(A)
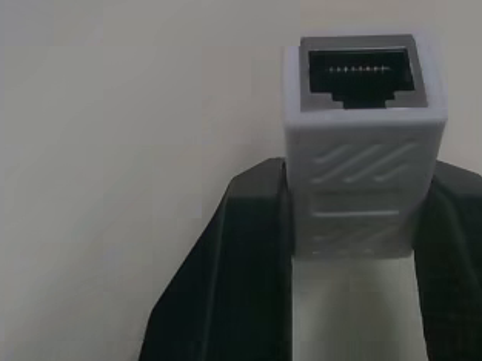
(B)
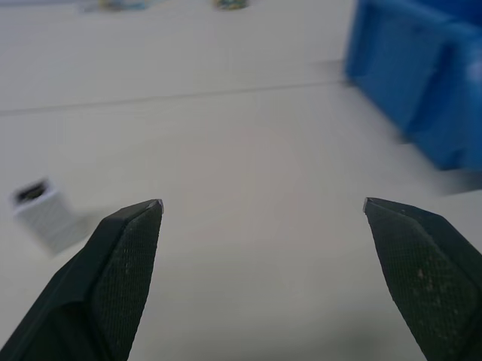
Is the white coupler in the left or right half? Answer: Left
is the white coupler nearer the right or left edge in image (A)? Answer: Right
